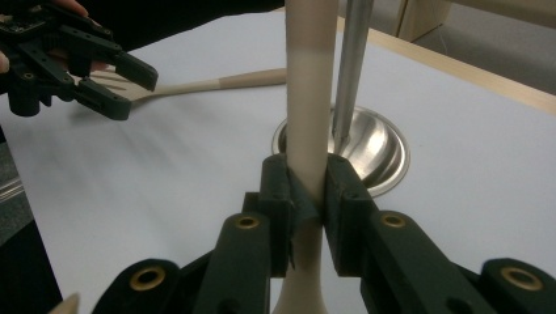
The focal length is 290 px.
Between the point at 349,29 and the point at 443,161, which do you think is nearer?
the point at 349,29

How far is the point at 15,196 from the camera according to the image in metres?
1.021

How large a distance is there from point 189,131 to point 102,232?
0.458 ft

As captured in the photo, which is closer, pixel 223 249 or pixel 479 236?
pixel 223 249

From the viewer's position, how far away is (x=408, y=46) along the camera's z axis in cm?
50.4

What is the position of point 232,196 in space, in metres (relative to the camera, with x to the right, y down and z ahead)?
(-0.044, 0.039, 0.278)

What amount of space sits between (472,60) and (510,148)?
67.32 inches

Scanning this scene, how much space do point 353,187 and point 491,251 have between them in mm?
230

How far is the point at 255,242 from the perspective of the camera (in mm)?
63

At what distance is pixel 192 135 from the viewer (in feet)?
1.100

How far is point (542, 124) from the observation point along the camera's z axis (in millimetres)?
337

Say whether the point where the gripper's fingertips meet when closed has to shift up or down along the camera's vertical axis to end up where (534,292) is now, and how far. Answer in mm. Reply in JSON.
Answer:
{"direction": "down", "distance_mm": 18}

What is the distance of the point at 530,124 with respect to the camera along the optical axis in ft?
1.106

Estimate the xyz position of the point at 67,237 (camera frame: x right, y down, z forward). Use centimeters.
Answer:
(-18.8, 7.3, 25.4)

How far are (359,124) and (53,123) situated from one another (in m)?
0.372

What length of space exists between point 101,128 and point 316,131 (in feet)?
1.120

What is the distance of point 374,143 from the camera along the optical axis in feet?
1.021

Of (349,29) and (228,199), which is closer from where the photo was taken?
(349,29)

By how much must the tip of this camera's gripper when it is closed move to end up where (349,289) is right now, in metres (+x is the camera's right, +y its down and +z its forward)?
(0.046, 0.096, 0.105)

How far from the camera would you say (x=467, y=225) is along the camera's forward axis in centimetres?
25.1

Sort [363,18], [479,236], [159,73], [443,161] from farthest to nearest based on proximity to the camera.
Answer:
[159,73], [443,161], [479,236], [363,18]

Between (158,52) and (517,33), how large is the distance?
2.341 meters

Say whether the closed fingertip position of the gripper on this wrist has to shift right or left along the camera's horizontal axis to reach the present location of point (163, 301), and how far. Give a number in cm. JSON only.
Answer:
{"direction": "left", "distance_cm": 2.9}

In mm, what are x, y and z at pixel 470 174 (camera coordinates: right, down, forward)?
(197, 18, 289)

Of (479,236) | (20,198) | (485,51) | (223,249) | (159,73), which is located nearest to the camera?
(223,249)

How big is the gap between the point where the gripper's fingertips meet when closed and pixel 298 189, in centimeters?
2.3

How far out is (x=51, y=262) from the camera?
240mm
